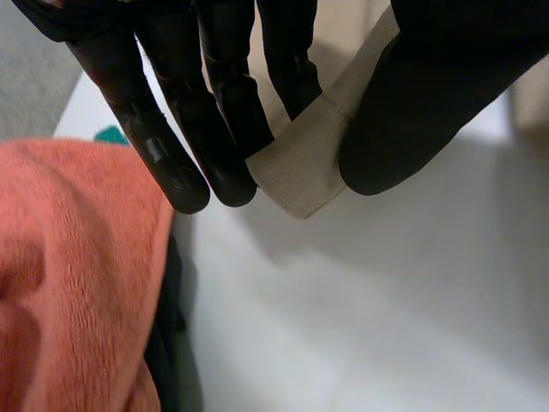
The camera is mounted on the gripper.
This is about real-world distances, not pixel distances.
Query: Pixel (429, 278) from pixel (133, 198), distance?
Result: 17.2 centimetres
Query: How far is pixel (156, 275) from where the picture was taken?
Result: 18.7 centimetres
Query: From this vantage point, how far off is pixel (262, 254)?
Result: 19.4 centimetres
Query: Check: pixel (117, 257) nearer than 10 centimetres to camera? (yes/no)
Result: no
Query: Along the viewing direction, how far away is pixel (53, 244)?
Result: 17.5 centimetres
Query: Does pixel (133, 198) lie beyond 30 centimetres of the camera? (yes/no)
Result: no
